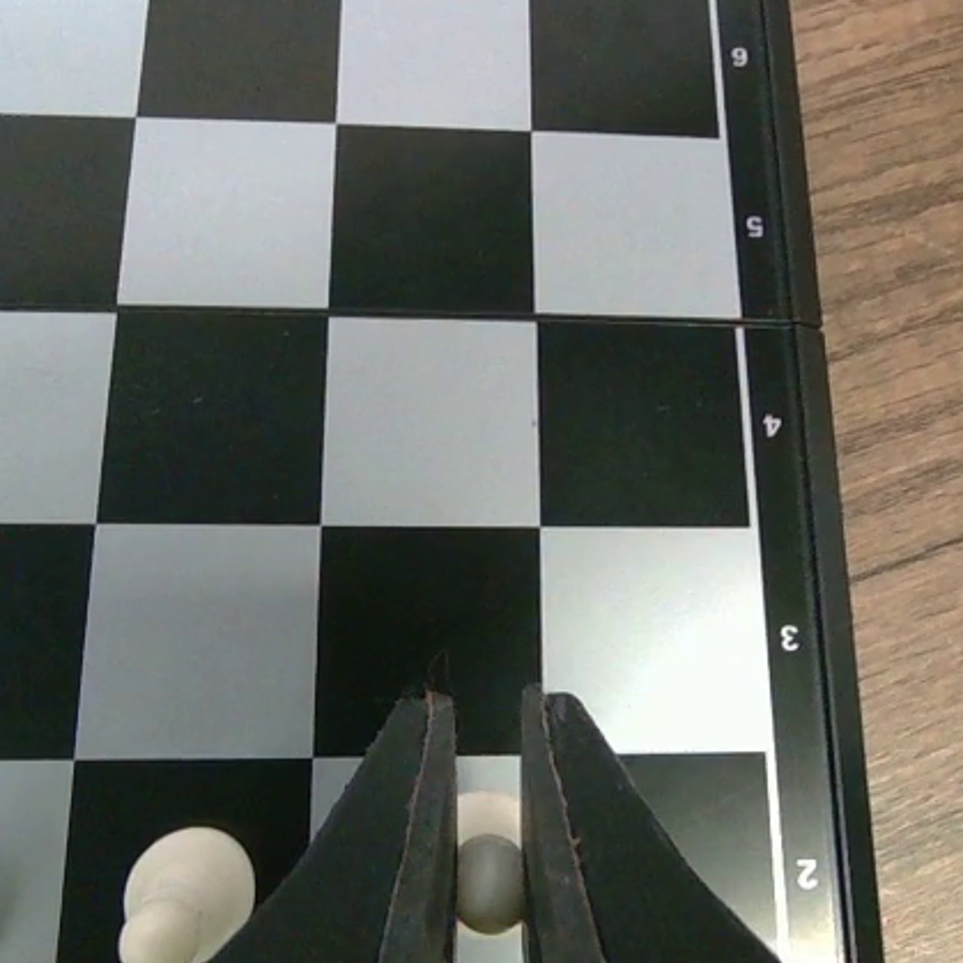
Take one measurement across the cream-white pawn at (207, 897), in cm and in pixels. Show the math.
Real size ≈ 1.6 cm
Opposite edges: (125, 897), (253, 897)
Size in the image = 253 - 125 = 128 px
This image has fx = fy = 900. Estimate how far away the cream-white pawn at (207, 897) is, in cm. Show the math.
Distance = focal length * real size / size in the image = 900 * 1.6 / 128 = 11.2 cm
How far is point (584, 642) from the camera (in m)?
0.13
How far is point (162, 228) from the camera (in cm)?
13.8
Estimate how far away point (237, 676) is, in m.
0.12
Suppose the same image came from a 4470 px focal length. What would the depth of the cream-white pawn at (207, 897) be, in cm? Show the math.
Distance = focal length * real size / size in the image = 4470 * 1.6 / 128 = 55.9 cm
